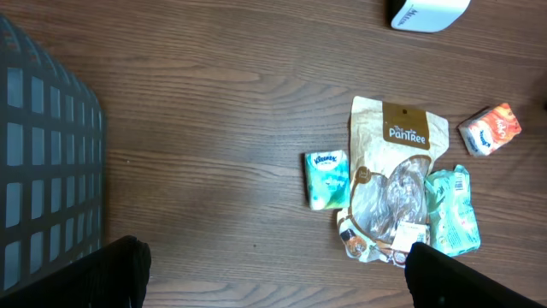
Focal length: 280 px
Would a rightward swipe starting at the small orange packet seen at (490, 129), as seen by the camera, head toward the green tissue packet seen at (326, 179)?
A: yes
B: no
B
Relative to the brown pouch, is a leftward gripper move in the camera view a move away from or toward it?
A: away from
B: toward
A
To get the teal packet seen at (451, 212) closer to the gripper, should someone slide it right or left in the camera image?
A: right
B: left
B
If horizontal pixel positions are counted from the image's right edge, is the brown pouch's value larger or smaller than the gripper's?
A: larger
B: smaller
B
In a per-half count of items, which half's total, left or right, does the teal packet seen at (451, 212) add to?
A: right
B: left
A
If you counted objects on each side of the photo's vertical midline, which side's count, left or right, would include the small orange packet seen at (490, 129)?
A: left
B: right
B
